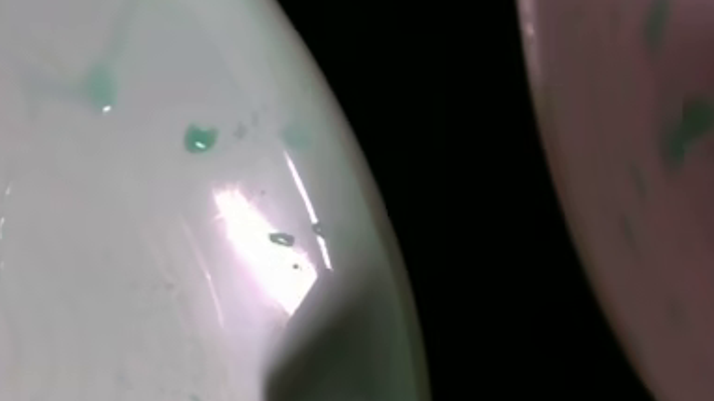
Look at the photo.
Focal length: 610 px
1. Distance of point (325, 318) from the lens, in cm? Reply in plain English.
The depth of point (325, 318) is 8.2 cm.
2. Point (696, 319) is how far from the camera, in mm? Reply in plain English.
From where the picture was taken, point (696, 319) is about 63 mm away.
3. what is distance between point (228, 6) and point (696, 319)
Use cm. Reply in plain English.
distance from point (228, 6) to point (696, 319) is roughly 6.2 cm
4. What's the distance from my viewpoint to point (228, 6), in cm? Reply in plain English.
In this image, the depth of point (228, 6) is roughly 7.3 cm.
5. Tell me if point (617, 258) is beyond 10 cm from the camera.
No.
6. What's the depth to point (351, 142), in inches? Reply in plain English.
Point (351, 142) lies at roughly 2.9 in from the camera.
